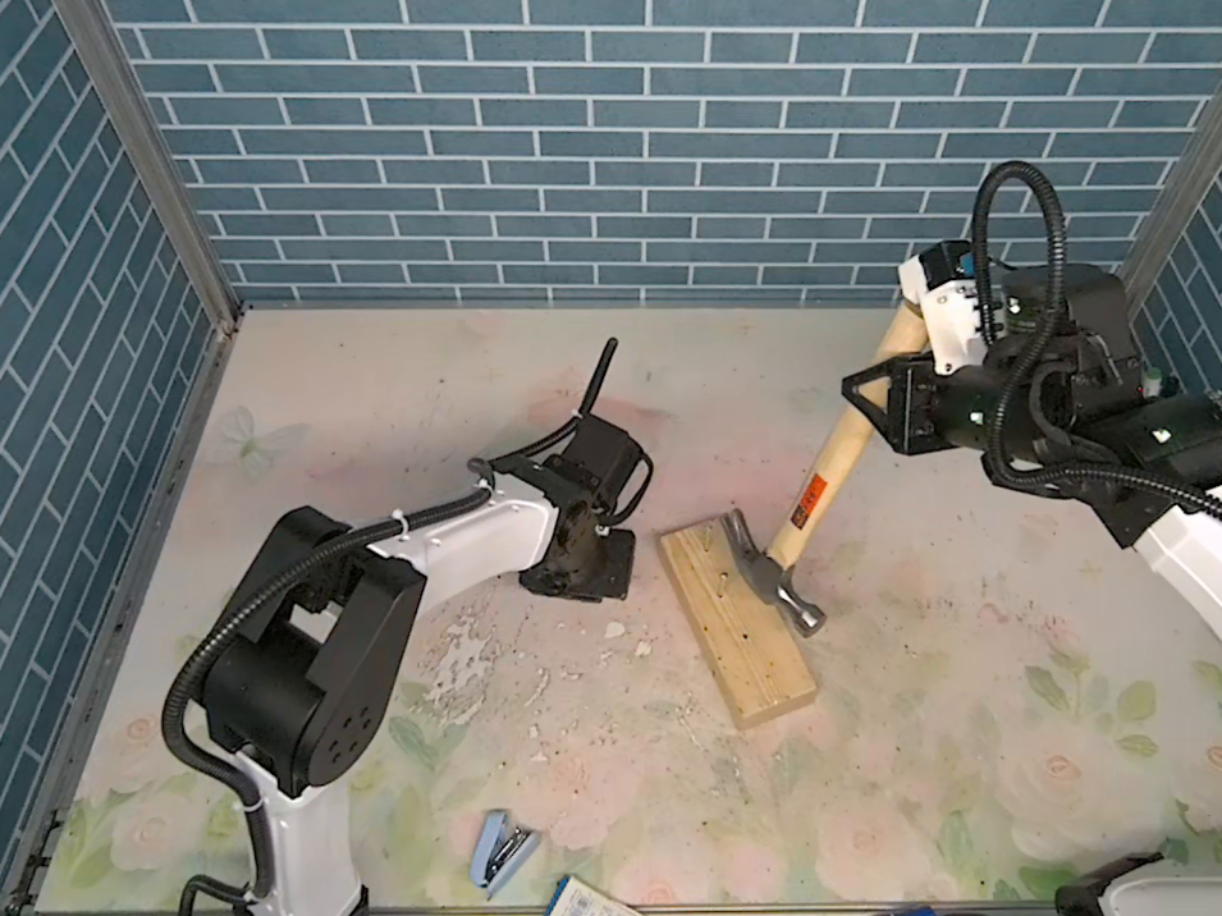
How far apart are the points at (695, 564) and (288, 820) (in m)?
0.490
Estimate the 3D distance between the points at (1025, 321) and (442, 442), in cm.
71.7
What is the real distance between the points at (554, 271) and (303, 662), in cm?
77.8
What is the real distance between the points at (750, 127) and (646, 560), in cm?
49.6
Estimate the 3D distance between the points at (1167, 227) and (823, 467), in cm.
67.5
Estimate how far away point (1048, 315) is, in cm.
54.5
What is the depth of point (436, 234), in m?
1.189
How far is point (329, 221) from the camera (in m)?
1.173
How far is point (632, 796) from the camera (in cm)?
84.8
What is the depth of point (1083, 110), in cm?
105.2
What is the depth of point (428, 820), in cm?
83.3
